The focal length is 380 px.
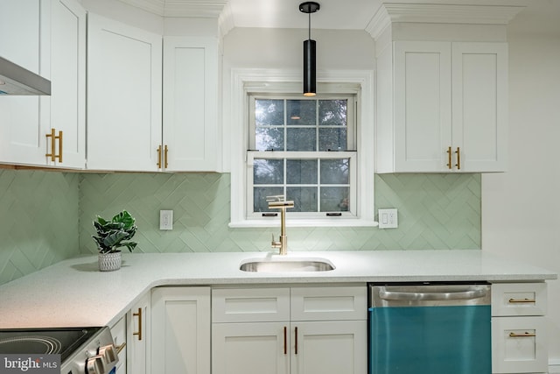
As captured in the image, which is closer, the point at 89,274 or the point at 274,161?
the point at 89,274

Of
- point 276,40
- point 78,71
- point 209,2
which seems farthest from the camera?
point 276,40

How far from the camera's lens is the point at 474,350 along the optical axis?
6.34ft

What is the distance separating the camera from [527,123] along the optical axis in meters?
2.66

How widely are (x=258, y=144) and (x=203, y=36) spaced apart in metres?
0.83

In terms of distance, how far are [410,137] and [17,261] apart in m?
2.24

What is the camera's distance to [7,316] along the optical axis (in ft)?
4.42

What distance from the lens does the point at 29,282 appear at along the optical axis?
71.0 inches

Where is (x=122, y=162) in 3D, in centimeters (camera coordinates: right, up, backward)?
(-85, 13, -203)

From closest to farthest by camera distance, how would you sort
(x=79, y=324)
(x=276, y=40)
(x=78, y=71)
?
(x=79, y=324) < (x=78, y=71) < (x=276, y=40)

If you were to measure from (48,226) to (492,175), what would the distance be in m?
2.86

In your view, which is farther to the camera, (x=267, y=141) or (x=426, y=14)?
(x=267, y=141)

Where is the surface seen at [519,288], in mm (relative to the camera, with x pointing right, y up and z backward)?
(1241, -527, -1963)

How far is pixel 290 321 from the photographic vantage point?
1.93 metres

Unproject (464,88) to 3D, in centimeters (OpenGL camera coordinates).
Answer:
(113, 60, -232)

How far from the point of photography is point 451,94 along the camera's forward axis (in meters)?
2.32

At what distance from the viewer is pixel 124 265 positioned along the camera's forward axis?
7.06 feet

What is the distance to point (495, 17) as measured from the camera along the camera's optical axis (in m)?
2.31

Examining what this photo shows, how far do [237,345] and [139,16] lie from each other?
6.05ft

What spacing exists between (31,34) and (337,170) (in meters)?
1.96

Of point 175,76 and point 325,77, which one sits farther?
point 325,77

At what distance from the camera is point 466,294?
1.92 m

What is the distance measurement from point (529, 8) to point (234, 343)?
2.62 m
